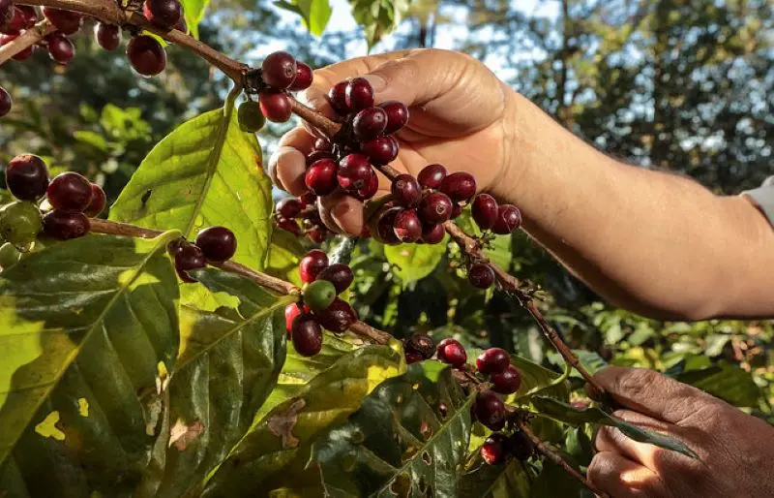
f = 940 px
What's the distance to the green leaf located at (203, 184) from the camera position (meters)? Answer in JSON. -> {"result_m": 0.377}
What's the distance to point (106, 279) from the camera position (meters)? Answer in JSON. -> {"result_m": 0.285}
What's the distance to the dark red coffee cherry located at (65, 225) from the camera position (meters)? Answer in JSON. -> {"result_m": 0.300}
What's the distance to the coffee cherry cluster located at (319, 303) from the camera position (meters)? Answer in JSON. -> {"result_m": 0.313}
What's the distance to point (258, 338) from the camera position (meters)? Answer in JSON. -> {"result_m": 0.307}
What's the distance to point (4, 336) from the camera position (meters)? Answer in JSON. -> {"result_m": 0.266}
